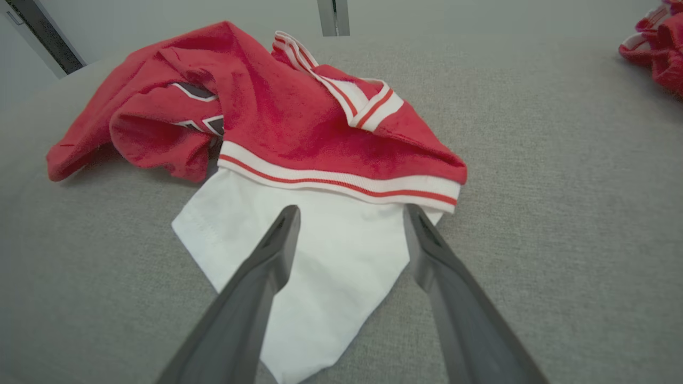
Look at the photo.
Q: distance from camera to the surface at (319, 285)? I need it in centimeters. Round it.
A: 15 cm
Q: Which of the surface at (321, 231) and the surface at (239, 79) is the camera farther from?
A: the surface at (239, 79)
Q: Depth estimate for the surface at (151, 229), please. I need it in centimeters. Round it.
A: 19 cm
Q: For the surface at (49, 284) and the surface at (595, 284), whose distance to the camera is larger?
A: the surface at (49, 284)
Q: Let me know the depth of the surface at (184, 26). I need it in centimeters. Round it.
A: 78 cm
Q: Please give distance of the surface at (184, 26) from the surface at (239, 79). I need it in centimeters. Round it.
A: 82 cm
